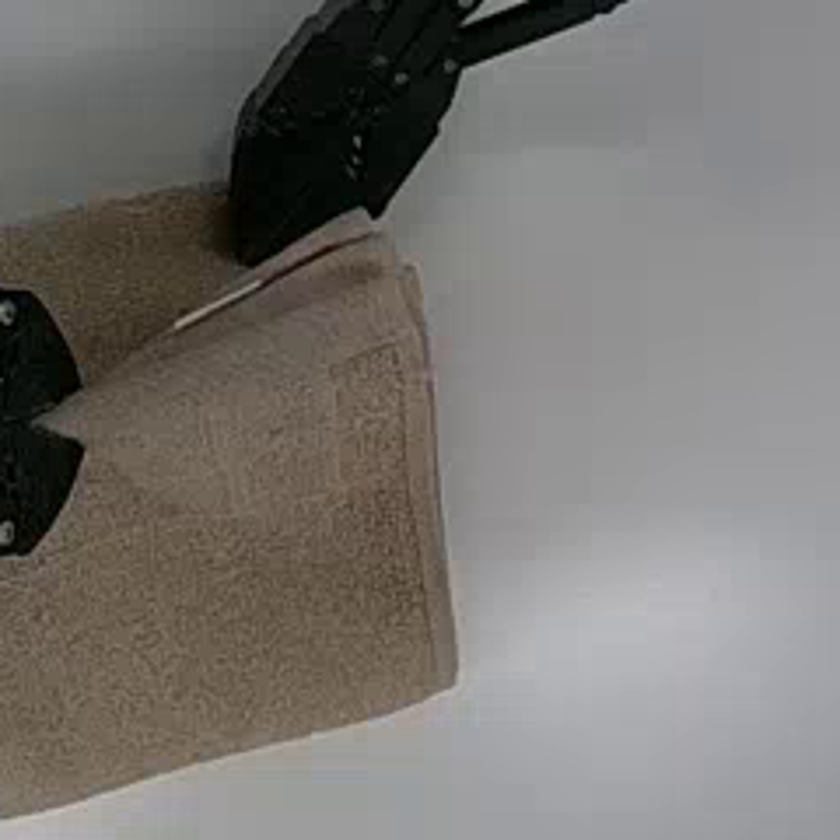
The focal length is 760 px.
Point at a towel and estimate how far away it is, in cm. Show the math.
Position in the image: (232, 596)
Endpoints: (108, 205), (218, 757)
Size in the image = √((218 − 108)² + (757 − 205)²) = 563 px
True size ≈ 20.9 cm
Distance from the camera = focal length × true size / size in the image = 760 × 20.9 / 563 = 28.2 cm
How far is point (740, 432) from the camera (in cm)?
35.7
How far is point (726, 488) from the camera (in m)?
0.363
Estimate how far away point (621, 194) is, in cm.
31.4
